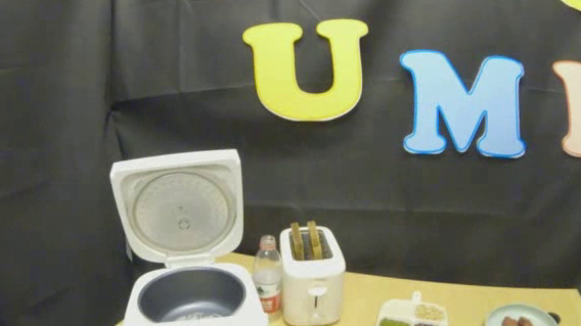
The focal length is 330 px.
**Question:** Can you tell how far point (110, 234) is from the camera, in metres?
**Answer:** Approximately 1.024 m.

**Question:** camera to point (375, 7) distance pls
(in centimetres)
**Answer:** It's roughly 81.8 cm from the lens.

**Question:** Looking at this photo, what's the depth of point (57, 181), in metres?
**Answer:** Looks like 0.832 m.

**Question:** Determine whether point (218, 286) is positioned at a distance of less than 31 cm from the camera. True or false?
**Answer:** false

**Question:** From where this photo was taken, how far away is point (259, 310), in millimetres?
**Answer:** Depth: 525 mm.

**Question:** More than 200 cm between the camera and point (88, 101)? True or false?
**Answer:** false

